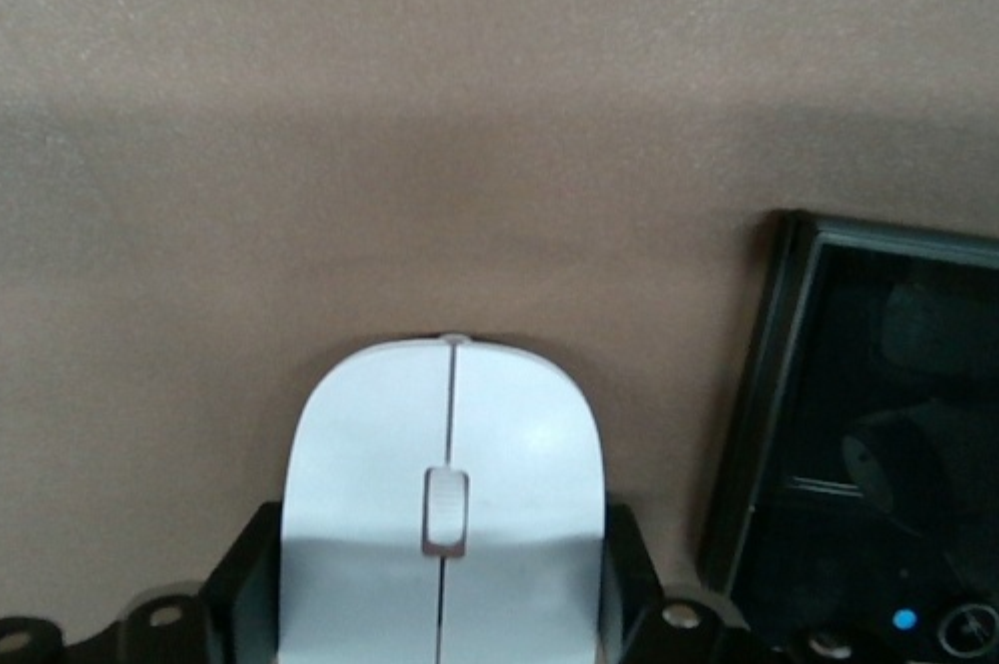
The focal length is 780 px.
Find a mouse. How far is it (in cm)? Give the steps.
Location: (443, 503)
Edge pixels: (283, 541), (601, 541)
Apparent size = 601 − 283 = 318 px
Physical size ≈ 5.6 cm
Depth = focal length × physical size ÷ apparent size = 780 × 5.6 ÷ 318 = 13.7 cm
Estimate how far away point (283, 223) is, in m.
0.137
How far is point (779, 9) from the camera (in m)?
0.132
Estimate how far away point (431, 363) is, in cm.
13.6
